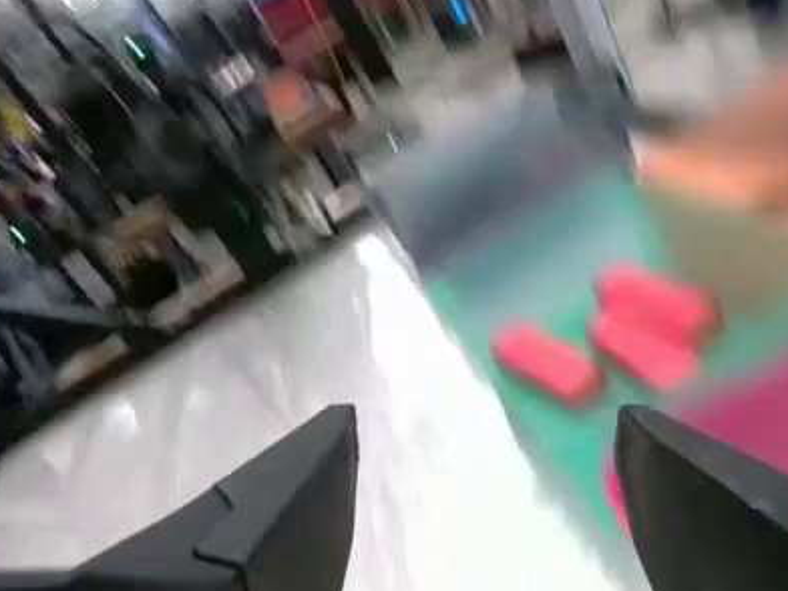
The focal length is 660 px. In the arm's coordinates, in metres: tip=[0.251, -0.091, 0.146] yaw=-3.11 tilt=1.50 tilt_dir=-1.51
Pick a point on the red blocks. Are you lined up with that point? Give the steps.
Red blocks: at (610, 332)
Going straight down, the gripper lands: below the image
Error right in the image: about 0.041 m
Error up in the image: about 0.203 m
Image right, in the arm's axes = (cos(yaw), sin(yaw)) = (cos(-3.11), sin(-3.11)) = (-1.000, -0.032)
Image up, in the arm's axes = (-sin(yaw), cos(yaw)) = (0.032, -1.000)
Move = error right * image right + error up * image up = 0.041 * (-1.000, -0.032) + 0.203 * (0.032, -1.000) = (-0.035, -0.204) m
Target = tip + move = (0.251, -0.091) + (-0.035, -0.204) = (0.216, -0.295) m
Distance to move = sqrt((-0.035)^2 + (-0.204)^2) = 0.207 m
Lined up (within 0.02 m)? 0.207 >= 0.02, so no
